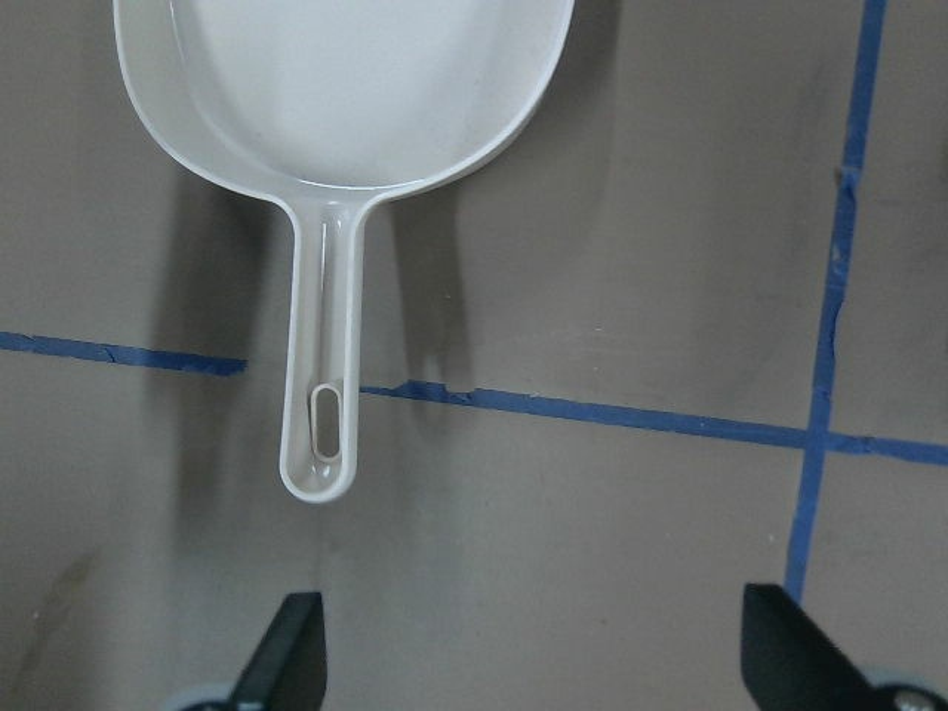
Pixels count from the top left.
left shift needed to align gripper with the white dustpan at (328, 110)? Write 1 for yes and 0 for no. 1
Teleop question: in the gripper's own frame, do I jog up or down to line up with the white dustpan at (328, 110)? It's up.
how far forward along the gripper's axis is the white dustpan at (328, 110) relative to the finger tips 21.5 cm more.
